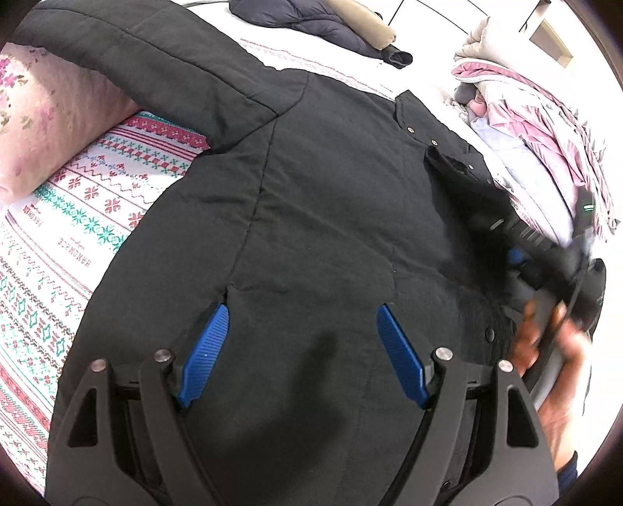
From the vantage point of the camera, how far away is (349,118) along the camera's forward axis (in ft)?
0.797

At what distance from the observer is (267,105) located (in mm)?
189

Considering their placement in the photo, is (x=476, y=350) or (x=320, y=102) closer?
(x=476, y=350)

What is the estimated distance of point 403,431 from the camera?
12.1 centimetres

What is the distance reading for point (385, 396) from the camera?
5.11 inches

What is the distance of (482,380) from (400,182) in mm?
203

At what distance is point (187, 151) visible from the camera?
0.186 m

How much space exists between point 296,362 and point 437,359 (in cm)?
8.1

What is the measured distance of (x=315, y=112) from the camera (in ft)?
0.739

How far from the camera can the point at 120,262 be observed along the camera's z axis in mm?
118

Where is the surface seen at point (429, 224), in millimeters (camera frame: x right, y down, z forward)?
(125, -22, 210)

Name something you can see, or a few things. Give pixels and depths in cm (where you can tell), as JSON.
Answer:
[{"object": "black padded coat", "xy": [311, 217], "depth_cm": 16.9}, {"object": "dark navy jacket", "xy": [322, 19]}, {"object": "bed", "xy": [70, 217]}, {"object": "pink pillow", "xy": [51, 129]}]

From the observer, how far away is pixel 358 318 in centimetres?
14.9

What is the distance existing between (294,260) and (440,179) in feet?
0.717

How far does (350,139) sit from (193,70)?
164 millimetres

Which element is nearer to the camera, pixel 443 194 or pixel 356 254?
pixel 356 254

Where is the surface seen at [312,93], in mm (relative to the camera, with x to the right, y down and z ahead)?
(13, -180, 241)

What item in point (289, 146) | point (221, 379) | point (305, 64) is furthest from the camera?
point (305, 64)
